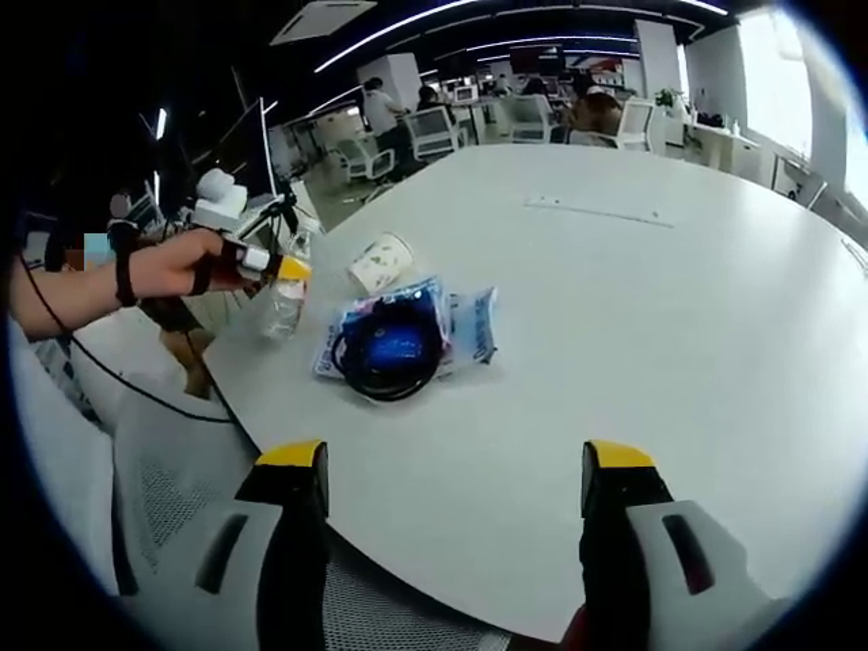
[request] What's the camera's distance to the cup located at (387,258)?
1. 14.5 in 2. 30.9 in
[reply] 1.
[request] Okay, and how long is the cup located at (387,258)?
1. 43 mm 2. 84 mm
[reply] 2.
